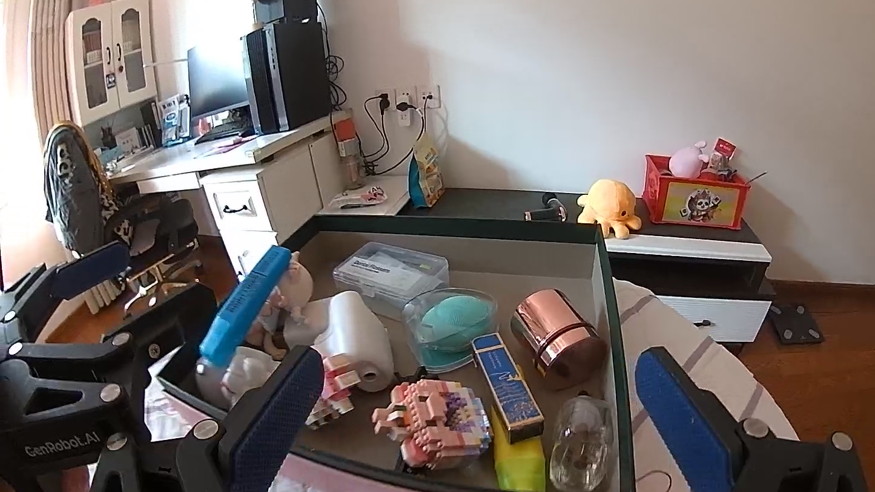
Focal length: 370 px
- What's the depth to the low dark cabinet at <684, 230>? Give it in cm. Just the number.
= 102.3
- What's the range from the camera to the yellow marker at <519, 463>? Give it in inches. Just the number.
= 6.6
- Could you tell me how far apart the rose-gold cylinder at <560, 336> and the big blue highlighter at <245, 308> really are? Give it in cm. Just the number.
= 20.5
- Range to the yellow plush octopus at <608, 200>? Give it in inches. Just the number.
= 39.4
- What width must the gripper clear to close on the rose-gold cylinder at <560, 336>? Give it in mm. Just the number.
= 38
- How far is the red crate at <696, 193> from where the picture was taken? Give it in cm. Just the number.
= 99.5
